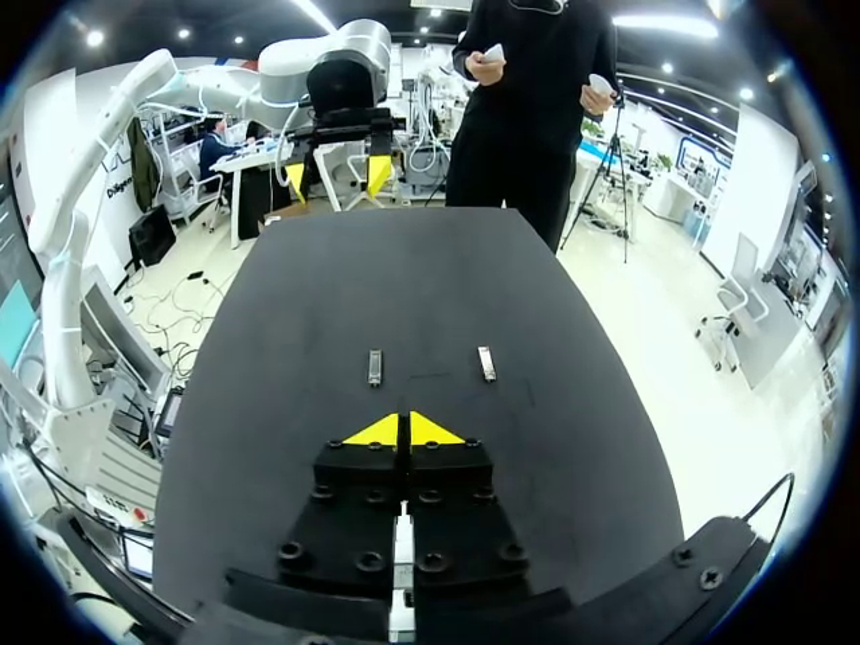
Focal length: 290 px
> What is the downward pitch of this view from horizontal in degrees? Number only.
47
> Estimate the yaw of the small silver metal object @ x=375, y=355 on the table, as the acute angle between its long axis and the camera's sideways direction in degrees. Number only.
84
